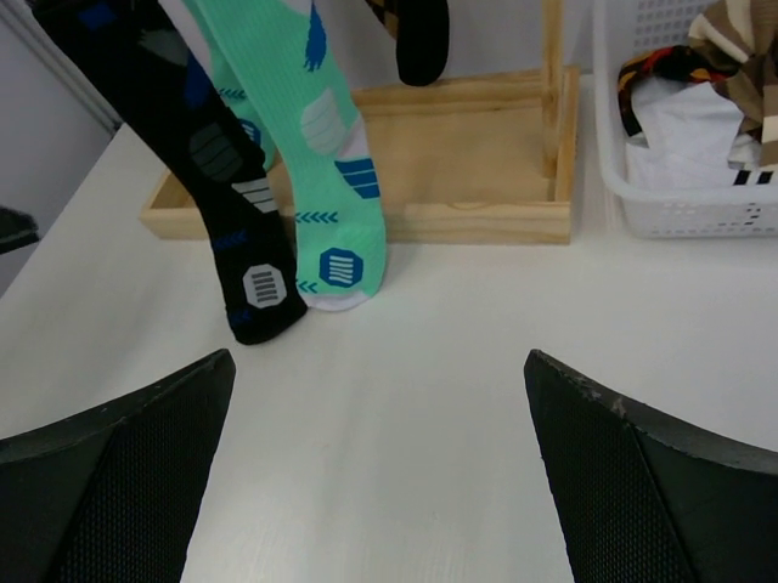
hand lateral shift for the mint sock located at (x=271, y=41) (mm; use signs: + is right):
-78
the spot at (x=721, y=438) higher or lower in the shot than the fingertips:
lower
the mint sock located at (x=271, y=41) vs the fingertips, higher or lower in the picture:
higher
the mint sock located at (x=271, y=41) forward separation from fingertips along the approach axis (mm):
273
